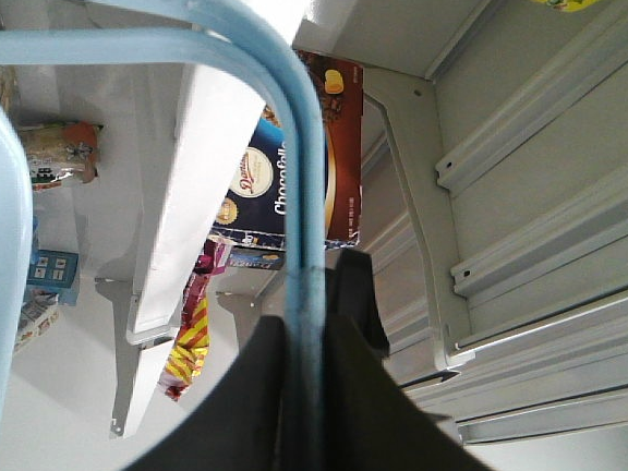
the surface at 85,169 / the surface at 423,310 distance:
52.1 cm.
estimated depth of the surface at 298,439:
9.8 cm.
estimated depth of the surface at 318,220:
10.9 cm.
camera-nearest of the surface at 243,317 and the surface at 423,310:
The surface at 423,310.
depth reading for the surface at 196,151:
21.6 cm.
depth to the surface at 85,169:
78.3 cm.
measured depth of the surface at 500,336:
47.5 cm.
